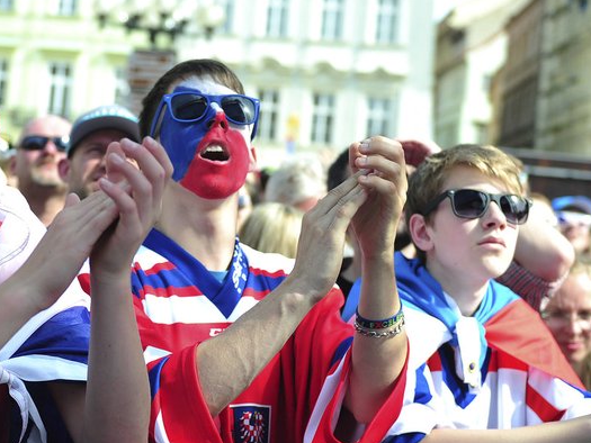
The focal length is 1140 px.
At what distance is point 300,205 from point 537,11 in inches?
2136

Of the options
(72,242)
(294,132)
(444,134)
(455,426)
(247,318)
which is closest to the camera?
(72,242)

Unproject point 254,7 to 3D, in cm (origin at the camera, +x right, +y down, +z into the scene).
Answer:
(-133, -699, 3725)

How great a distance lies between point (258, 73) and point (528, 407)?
3501 cm

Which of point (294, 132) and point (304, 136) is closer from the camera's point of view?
point (294, 132)

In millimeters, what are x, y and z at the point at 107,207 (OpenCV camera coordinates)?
(-312, -24, 1874)

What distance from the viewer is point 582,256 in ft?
17.5

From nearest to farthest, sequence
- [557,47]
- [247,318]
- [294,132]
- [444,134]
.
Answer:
1. [247,318]
2. [294,132]
3. [557,47]
4. [444,134]

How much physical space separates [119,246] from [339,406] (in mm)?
851

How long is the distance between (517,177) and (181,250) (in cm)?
100

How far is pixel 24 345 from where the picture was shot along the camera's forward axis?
2123 mm

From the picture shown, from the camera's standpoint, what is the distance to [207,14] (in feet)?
61.3

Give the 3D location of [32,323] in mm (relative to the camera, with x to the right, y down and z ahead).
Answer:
(-501, 194, 2129)

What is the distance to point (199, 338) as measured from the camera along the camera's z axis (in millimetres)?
2594

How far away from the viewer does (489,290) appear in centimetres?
311

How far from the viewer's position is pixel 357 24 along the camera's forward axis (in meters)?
37.3

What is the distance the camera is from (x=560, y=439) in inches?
99.2

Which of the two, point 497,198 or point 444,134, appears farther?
point 444,134

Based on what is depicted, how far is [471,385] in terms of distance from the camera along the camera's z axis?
2.86 metres

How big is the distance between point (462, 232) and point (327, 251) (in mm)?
660

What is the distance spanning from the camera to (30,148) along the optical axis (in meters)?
5.22

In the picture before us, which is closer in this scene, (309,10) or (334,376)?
(334,376)

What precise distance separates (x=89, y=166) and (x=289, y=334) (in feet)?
7.57
